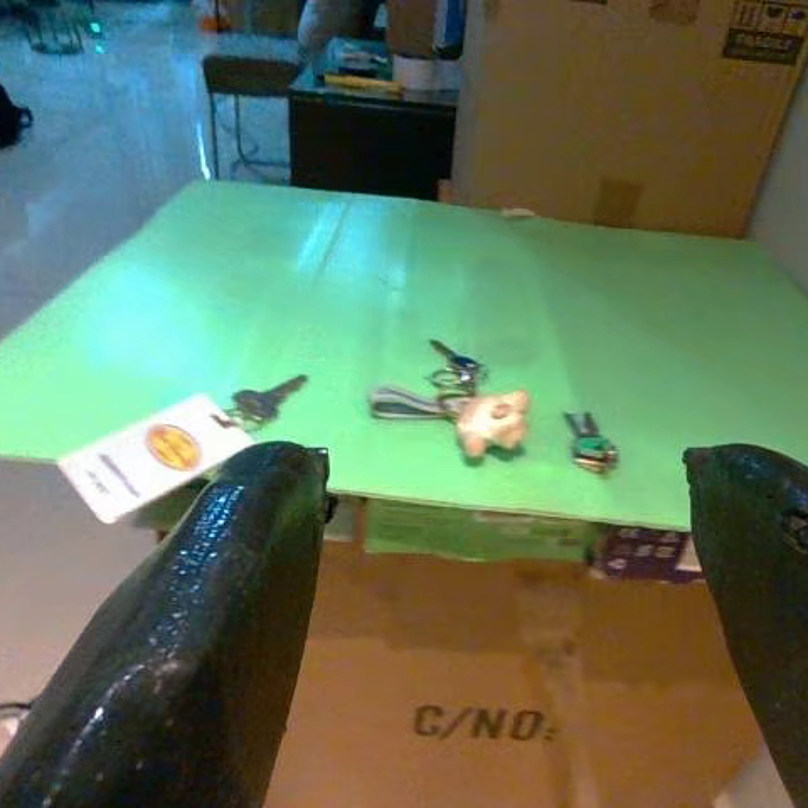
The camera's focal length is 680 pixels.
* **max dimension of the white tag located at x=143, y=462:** 0.082m
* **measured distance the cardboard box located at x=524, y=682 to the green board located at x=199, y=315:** 0.377m
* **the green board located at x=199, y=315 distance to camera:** 0.483m
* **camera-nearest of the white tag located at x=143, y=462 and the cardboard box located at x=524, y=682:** The white tag
